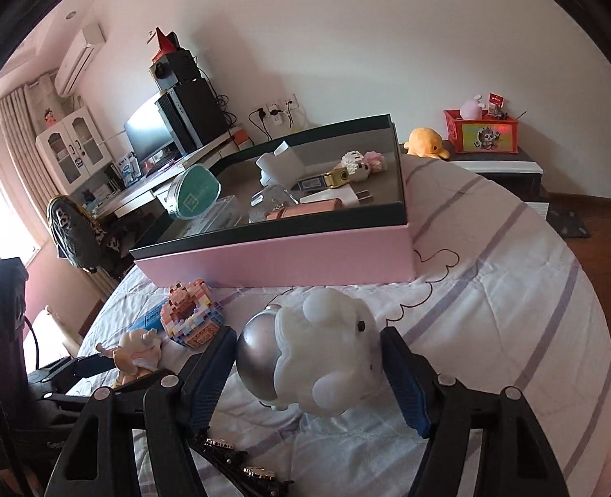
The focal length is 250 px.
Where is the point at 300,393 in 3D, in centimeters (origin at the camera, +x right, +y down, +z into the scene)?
(-0.2, 4.9, 7.7)

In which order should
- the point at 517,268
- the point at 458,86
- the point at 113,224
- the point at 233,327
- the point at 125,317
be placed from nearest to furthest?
the point at 517,268
the point at 233,327
the point at 125,317
the point at 458,86
the point at 113,224

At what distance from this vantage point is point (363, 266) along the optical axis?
15.3 centimetres

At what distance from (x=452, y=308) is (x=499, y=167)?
0.964 meters

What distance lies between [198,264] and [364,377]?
0.168 metres

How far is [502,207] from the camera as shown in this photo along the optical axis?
16.4 centimetres

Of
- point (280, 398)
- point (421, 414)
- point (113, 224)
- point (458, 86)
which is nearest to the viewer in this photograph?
point (421, 414)

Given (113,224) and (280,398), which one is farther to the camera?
(113,224)

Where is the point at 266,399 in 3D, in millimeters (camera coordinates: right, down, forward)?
(-15, 57, 83)

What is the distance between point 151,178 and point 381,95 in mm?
1247

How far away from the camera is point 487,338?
10.0 centimetres

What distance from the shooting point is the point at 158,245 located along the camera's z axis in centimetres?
20.6

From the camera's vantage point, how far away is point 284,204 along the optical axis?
0.747 ft

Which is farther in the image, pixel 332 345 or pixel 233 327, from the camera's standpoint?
pixel 233 327

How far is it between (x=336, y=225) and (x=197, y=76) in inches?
54.94

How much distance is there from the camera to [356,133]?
307mm

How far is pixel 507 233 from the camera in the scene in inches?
5.61

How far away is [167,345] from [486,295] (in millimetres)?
238

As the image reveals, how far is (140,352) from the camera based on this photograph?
152 mm

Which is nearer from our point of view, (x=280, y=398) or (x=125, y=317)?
(x=280, y=398)

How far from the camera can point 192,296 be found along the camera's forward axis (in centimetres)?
17.9

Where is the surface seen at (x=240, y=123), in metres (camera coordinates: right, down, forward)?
(-0.365, -0.716, 1.283)

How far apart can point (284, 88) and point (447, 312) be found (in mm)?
1318
